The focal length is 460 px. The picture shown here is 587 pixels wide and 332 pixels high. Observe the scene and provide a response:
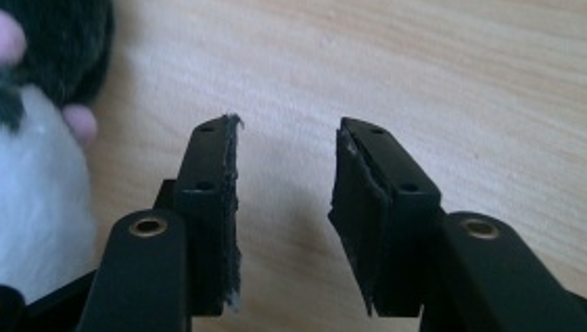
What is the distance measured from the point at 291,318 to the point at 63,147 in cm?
6.6

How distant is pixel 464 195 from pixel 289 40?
2.62 inches

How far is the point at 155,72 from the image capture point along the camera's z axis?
0.414 ft

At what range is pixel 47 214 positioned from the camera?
0.237 ft

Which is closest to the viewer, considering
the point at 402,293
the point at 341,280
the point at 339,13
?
the point at 402,293

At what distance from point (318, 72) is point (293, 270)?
0.057m

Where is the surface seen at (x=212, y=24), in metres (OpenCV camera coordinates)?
(-0.025, -0.043, 0.133)

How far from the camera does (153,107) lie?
12.3cm

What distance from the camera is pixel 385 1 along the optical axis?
146 millimetres

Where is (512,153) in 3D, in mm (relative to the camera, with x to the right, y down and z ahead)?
(62, -4, 136)

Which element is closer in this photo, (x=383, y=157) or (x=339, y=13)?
(x=383, y=157)

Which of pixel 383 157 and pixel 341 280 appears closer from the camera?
pixel 383 157

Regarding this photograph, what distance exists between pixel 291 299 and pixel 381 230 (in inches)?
1.77

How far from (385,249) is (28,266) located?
0.057 metres

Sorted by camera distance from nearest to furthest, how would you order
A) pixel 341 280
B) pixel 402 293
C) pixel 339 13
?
pixel 402 293, pixel 341 280, pixel 339 13

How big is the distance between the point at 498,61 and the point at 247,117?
0.264 feet

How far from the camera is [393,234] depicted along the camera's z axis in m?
0.077

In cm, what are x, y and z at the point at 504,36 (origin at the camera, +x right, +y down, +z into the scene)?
(6.7, -4.1, 14.9)

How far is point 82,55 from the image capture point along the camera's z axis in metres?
0.095

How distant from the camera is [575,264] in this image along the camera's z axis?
12.9 centimetres

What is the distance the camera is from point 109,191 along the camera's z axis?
11.4 centimetres

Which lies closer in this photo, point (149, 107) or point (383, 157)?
point (383, 157)

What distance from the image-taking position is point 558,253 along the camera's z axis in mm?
129
